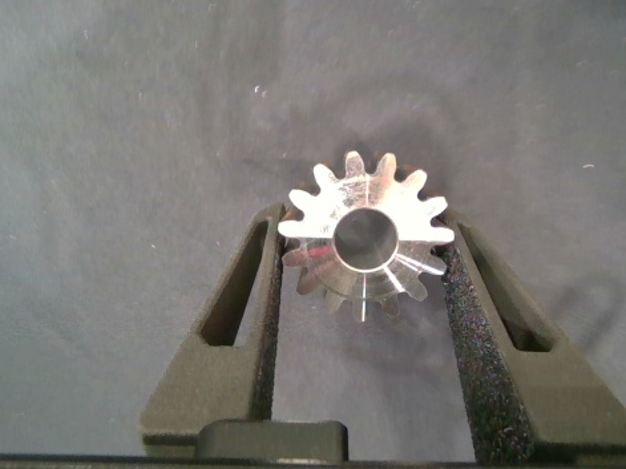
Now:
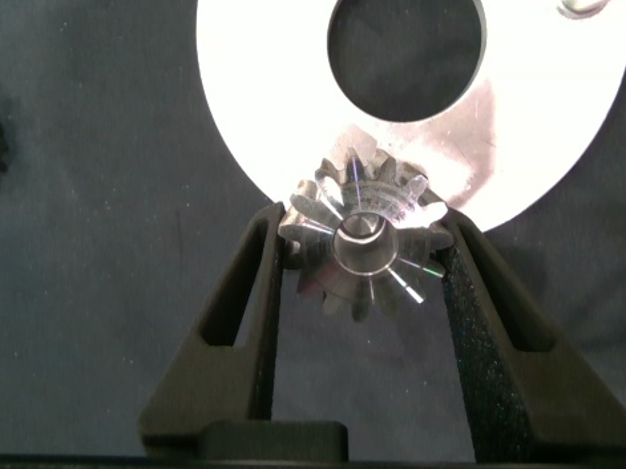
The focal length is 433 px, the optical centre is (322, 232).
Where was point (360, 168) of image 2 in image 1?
moved
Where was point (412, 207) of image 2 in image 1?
moved
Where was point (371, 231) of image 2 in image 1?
moved
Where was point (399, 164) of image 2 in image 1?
moved
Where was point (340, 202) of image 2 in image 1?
moved
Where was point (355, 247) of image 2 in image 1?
moved
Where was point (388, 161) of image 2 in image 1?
moved
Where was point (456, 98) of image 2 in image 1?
out of view
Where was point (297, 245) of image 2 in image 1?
on the gripper
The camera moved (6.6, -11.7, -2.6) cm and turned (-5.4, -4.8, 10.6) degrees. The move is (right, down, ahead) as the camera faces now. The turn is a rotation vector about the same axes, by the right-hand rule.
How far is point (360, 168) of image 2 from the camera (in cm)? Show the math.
In image 1: it moved, so can't triangulate
Depth ≈ 10.9 cm
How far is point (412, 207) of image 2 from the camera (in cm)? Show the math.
In image 1: it moved, so can't triangulate
Depth ≈ 10.6 cm
